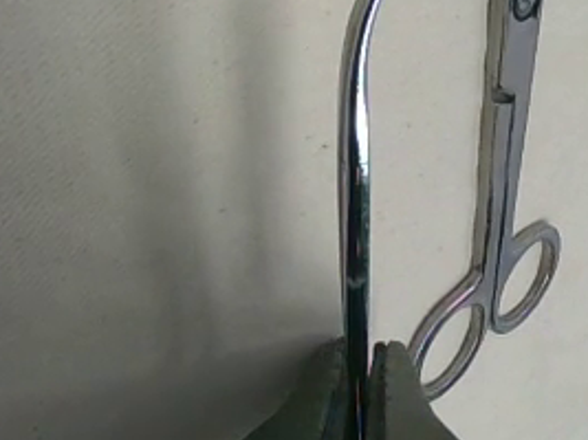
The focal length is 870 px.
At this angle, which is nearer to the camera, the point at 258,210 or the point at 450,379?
the point at 258,210

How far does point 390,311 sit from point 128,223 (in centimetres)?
6.7

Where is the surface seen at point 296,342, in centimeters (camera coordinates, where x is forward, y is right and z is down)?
(13.8, 0.1, 1.9)

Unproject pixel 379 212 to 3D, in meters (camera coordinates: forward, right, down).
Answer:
(0.138, 0.014, -0.001)

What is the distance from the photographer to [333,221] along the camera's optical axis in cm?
13.1

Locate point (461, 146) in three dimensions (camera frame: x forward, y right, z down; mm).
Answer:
(147, 29, -13)

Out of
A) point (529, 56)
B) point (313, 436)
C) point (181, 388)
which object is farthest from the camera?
point (529, 56)

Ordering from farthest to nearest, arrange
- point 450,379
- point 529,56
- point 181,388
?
point 450,379 > point 529,56 > point 181,388

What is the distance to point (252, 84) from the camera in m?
0.106

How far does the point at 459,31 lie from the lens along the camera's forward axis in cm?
13.1

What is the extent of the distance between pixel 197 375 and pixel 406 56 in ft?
0.178

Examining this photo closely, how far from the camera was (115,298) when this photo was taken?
106mm

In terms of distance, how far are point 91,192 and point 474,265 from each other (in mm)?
96

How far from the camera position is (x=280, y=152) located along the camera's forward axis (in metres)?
0.115

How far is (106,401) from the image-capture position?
11.3cm

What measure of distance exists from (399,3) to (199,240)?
0.138 ft

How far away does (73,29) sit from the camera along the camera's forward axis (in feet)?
0.283

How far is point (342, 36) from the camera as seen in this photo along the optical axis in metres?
0.114

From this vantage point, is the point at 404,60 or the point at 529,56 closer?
the point at 404,60

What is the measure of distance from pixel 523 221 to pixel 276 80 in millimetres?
88

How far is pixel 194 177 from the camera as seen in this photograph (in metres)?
0.106

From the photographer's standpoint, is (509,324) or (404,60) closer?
(404,60)
